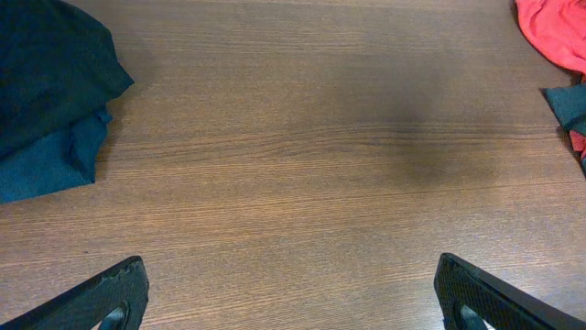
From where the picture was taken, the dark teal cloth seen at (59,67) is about 13.2 inches away.
